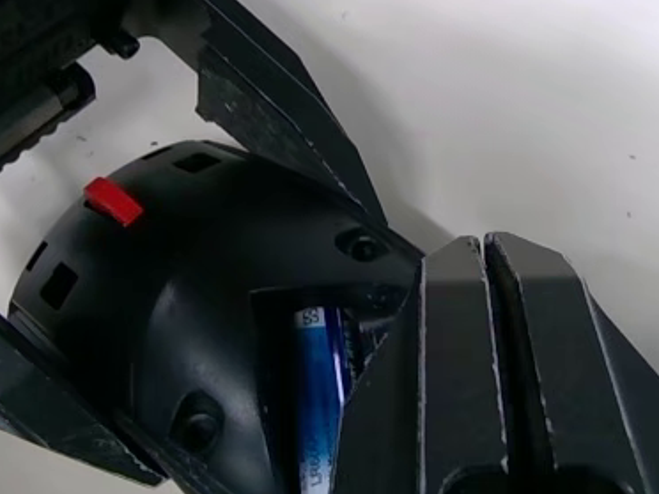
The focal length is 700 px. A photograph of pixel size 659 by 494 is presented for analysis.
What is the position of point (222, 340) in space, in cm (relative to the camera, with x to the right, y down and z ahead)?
(-1.8, 1.6, 12.4)

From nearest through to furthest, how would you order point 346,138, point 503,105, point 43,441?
point 43,441, point 346,138, point 503,105

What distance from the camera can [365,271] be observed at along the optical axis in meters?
0.129

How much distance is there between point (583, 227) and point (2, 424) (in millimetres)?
115

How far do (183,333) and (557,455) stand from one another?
0.082 m

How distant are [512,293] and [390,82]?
120 millimetres

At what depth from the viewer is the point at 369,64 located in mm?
189

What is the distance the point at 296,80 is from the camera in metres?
0.142

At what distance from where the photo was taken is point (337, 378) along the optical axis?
12.1cm

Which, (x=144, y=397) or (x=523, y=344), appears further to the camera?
(x=144, y=397)

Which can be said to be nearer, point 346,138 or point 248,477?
point 248,477

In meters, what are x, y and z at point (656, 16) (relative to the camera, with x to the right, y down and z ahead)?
(0.091, -0.064, 0.181)

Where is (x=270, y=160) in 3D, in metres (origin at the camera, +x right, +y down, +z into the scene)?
(-0.013, -0.019, 0.153)

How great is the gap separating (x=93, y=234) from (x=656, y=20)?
15.4cm

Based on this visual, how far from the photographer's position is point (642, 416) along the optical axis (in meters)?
0.061

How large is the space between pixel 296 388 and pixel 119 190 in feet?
0.175

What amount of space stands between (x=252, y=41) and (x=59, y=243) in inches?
2.18

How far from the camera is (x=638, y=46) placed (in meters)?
0.176

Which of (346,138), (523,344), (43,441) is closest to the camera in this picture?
(523,344)

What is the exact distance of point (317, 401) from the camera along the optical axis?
120 mm

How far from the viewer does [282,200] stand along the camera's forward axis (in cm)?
13.8

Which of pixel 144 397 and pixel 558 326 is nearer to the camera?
pixel 558 326

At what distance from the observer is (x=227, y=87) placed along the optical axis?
5.87 inches
